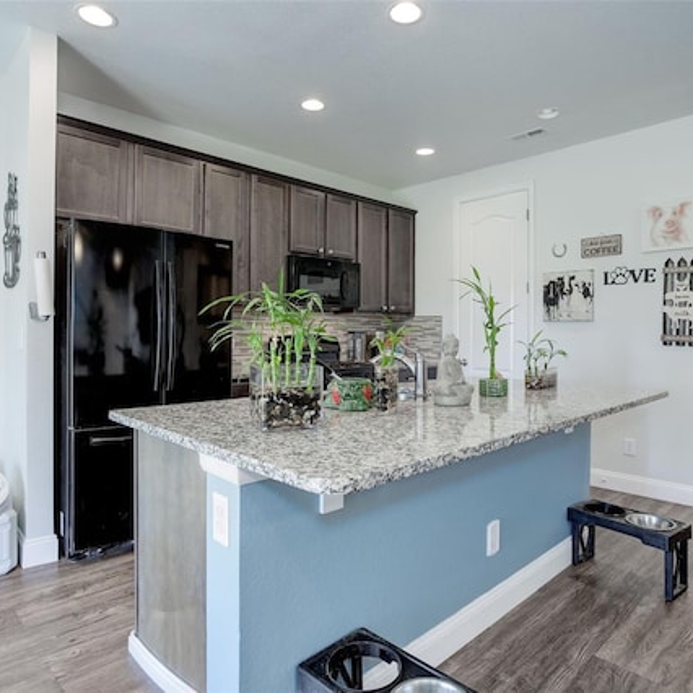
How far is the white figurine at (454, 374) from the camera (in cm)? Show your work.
Edge pixels: (453, 334), (438, 405)
Physical size: about 29.4 cm
Size in pixels = sqrt((453 - 438)^2 + (405 - 334)^2) = 73 px
Focal length: about 530 px
Depth = focal length * physical size / size in pixels = 530 * 29.4 / 73 = 213.5 cm
